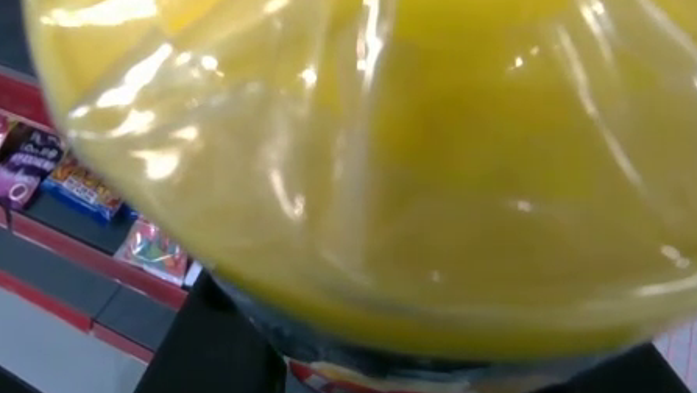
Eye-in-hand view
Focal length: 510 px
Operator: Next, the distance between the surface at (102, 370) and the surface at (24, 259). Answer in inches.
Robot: Approximately 13.7 inches
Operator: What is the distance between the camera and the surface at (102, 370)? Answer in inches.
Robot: Approximately 46.7 inches
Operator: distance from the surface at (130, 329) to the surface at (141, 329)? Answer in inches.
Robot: Approximately 1.0 inches
